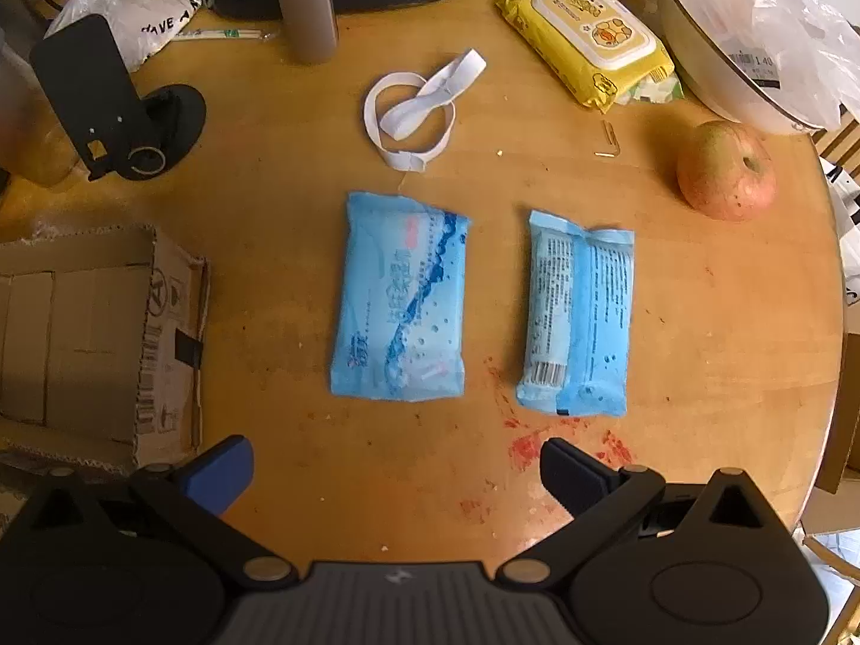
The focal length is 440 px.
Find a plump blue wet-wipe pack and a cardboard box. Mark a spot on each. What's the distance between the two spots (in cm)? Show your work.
Plump blue wet-wipe pack: pixel (402, 291), depth: about 25.5 cm
Cardboard box: pixel (75, 339), depth: about 27.1 cm
Gap across the image: about 24.9 cm
Depth gap = 27.1 - 25.5 = 1.6 cm
Distance = sqrt(gap across the image^2 + depth gap^2) = sqrt(24.9^2 + 1.6^2) = 25.0 cm
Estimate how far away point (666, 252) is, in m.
0.27
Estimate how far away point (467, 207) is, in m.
0.28
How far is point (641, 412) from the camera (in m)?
0.26
